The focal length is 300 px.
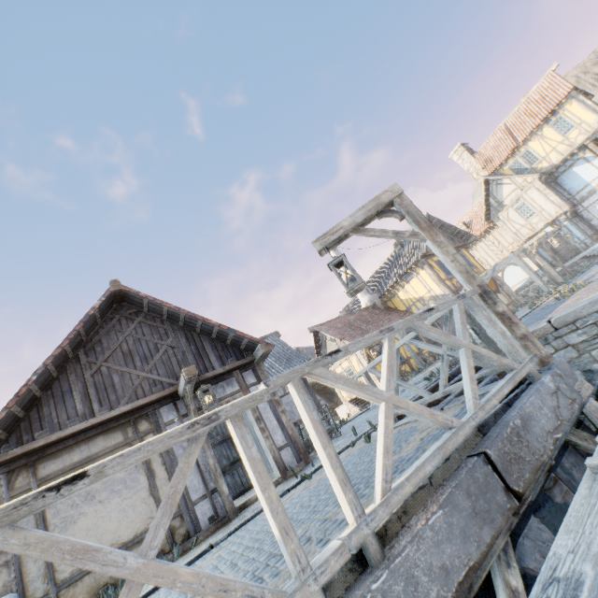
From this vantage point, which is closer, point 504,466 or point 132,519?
point 504,466

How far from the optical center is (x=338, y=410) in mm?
17672

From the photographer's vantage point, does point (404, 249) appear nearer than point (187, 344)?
No

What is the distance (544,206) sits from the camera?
22.3 metres

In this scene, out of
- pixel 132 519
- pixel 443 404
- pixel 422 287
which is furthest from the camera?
pixel 422 287

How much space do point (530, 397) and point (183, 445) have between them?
674cm

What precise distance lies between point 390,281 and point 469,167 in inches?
599

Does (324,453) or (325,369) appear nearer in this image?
(324,453)

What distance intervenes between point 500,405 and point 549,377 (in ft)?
2.41

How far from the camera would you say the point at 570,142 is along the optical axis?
20.7 m

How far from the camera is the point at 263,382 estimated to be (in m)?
2.00

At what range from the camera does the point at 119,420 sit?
21.7ft

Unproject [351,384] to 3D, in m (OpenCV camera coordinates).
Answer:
(0.39, 0.64, 2.23)

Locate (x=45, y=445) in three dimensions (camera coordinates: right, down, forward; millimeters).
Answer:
(-4918, 2835, 5797)

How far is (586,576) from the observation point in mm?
1243

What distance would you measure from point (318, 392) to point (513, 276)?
20436 millimetres

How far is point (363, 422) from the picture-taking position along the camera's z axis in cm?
933

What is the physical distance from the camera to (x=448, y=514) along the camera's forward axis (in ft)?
6.15

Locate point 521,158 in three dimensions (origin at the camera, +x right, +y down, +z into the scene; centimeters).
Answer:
(1719, -1085, 2306)

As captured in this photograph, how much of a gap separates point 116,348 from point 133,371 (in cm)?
74

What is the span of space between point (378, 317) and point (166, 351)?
1644 cm

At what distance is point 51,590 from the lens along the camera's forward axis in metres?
4.98

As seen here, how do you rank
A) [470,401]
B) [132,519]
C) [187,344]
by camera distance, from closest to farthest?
[470,401] < [132,519] < [187,344]
